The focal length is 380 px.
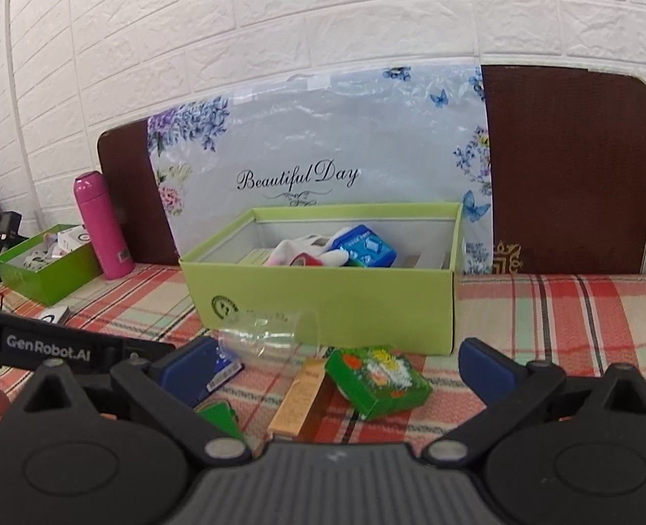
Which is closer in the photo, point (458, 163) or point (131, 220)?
point (458, 163)

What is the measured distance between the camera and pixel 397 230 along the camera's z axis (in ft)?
1.454

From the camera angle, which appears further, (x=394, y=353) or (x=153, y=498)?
(x=394, y=353)

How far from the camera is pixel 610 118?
0.302 m

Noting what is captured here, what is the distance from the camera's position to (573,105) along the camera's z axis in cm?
31.5

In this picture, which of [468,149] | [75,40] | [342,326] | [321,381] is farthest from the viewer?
[75,40]

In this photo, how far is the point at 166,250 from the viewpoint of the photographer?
24.54 inches

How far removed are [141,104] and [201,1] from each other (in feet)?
0.662

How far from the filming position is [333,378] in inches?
10.99

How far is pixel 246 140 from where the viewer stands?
18.55 inches

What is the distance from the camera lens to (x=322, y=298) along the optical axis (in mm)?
332

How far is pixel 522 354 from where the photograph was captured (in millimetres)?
297

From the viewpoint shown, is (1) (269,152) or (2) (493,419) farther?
(1) (269,152)

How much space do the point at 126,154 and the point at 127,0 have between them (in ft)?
0.903

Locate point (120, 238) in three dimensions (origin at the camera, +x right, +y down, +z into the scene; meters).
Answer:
(-0.369, -0.040, 0.620)

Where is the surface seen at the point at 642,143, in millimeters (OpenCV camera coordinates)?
(357, -130, 295)

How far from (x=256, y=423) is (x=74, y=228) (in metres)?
0.642

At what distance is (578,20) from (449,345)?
382mm

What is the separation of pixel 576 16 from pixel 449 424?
0.436 meters

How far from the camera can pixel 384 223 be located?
0.445 m

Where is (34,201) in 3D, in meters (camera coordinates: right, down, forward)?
(-0.780, -0.153, 0.795)

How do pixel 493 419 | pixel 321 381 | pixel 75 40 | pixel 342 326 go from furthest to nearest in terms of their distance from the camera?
1. pixel 75 40
2. pixel 342 326
3. pixel 321 381
4. pixel 493 419

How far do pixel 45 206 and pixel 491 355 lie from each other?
3.405 feet
